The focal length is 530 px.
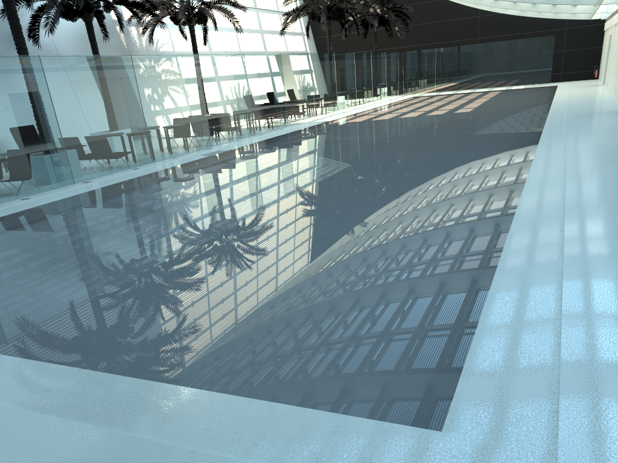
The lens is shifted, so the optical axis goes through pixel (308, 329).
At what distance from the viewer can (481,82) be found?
3387 centimetres

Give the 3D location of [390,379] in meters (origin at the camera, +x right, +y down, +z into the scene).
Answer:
(0.52, 0.32, 3.34)

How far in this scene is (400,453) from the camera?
2675mm

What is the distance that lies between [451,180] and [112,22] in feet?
62.6

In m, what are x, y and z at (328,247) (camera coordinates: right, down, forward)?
(0.22, -0.94, 6.02)

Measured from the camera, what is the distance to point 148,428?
10.0ft

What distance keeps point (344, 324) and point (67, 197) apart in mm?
8885

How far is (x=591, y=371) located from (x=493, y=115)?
1756 cm

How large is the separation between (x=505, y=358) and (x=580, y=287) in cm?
134

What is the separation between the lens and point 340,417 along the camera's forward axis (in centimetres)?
301

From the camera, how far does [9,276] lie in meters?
6.13

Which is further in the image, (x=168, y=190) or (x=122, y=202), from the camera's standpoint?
(x=168, y=190)

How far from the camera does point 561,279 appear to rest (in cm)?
449

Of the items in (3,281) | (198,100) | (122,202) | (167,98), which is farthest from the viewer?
(198,100)

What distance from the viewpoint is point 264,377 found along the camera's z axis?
3512mm

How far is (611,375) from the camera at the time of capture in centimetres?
308

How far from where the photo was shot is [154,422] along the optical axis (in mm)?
3104

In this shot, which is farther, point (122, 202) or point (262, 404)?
point (122, 202)

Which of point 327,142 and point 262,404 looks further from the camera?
point 327,142

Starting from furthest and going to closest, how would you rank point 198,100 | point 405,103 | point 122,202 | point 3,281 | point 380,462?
point 405,103 > point 198,100 > point 122,202 > point 3,281 > point 380,462

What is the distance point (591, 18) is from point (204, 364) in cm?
3714

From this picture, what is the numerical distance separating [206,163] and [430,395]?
1207cm

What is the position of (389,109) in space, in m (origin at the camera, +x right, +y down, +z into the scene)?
(3.93, -10.73, 25.65)
